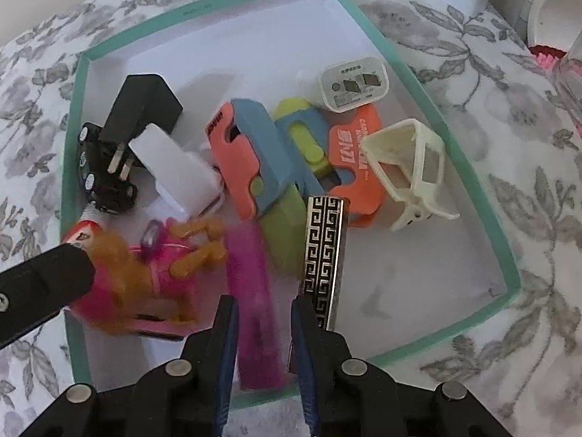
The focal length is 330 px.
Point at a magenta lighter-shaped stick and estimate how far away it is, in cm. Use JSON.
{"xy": [258, 357], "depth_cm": 14.0}
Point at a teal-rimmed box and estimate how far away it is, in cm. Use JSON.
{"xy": [210, 5], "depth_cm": 24.6}
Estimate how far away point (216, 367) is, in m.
0.08
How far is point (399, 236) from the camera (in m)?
0.17
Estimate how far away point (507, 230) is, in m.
0.15
